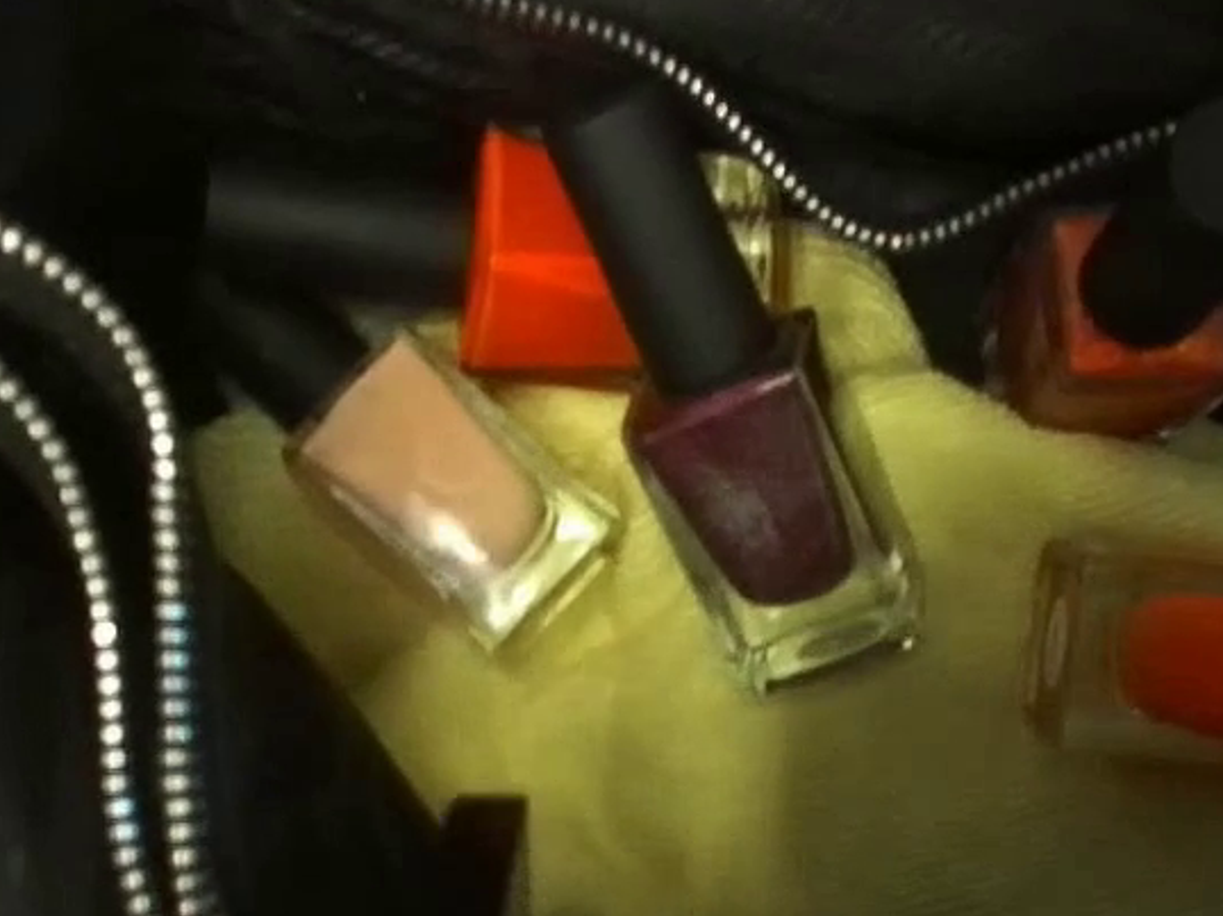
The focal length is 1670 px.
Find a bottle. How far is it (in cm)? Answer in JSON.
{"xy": [794, 555], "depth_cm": 21.8}
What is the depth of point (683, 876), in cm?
24.0
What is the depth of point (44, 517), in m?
0.157
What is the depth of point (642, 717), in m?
0.245
